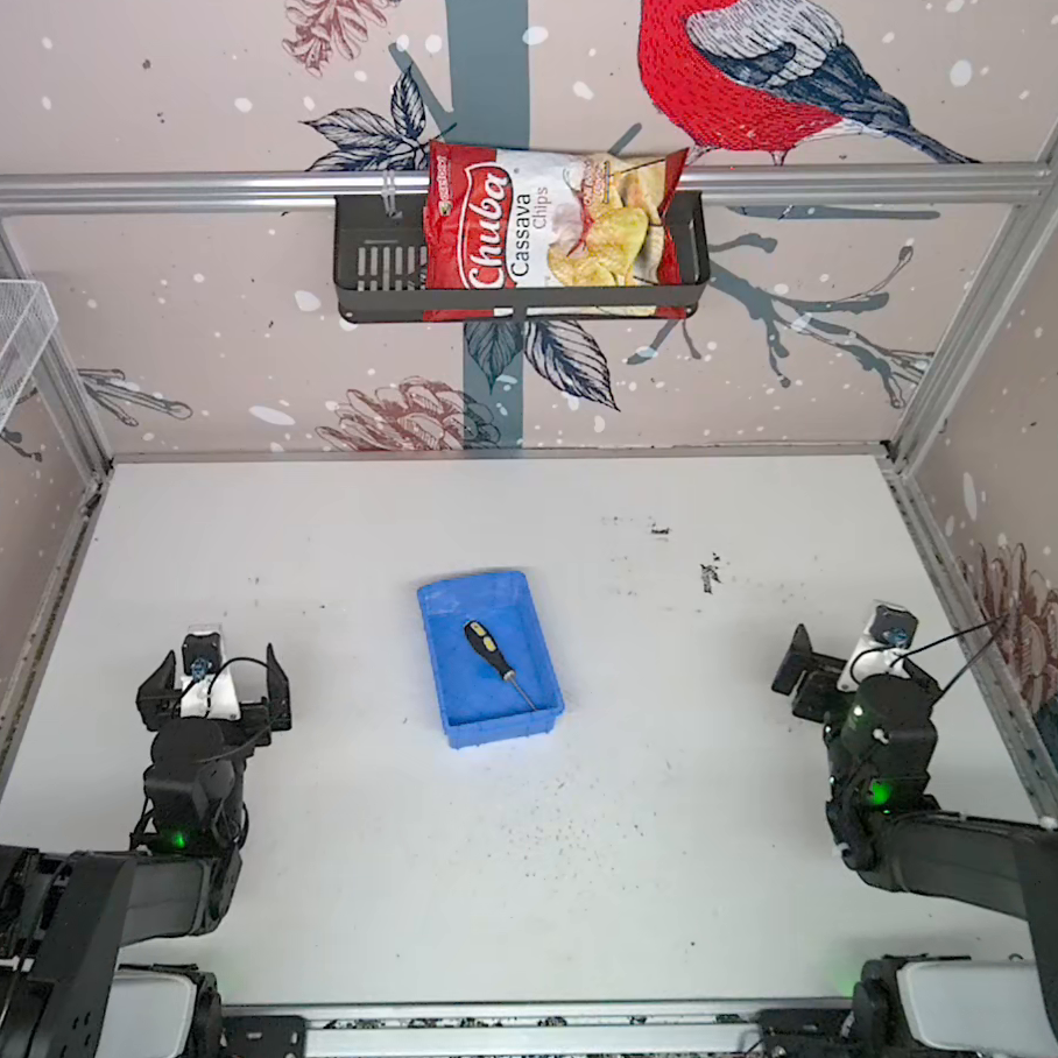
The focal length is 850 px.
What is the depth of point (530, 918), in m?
0.84
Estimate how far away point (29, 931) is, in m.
0.49
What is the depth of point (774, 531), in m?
1.15
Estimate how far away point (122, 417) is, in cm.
122.4
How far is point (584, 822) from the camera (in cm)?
89.1
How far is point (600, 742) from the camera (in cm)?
94.9
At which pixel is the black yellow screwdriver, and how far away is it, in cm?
(475, 632), 101.0 cm
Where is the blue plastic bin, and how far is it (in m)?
(479, 706), 0.983 m
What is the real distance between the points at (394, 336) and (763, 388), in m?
0.53
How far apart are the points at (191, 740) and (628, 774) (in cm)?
47.8
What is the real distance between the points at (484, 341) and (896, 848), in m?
0.76
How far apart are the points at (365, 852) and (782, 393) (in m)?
0.83
